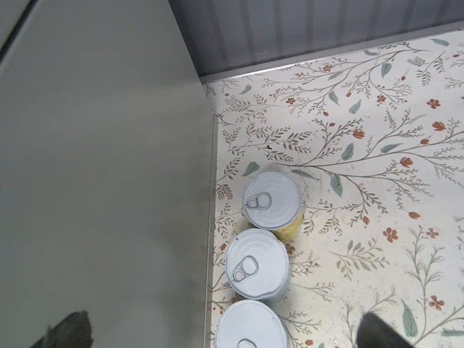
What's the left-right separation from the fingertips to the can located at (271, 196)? Right 65 mm.
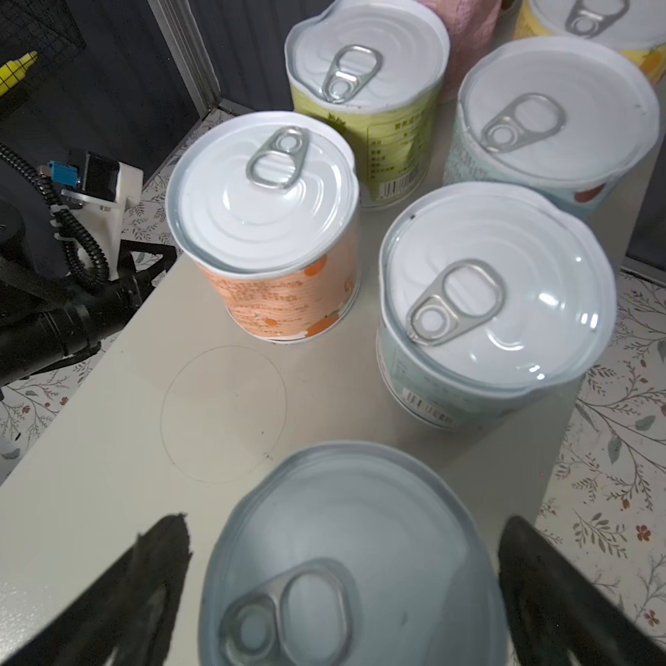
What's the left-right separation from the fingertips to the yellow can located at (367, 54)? Right 14 mm.
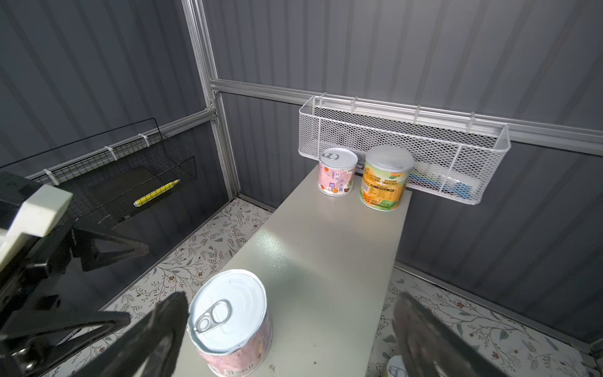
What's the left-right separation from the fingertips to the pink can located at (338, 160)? Right 96 mm.
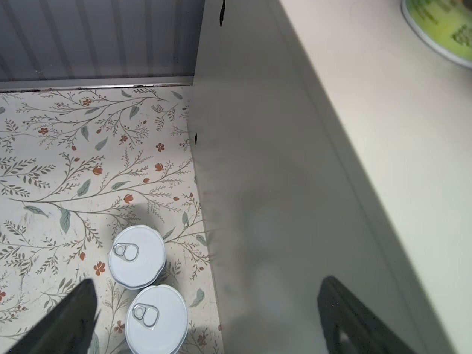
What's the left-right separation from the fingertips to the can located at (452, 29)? Right 139 mm.
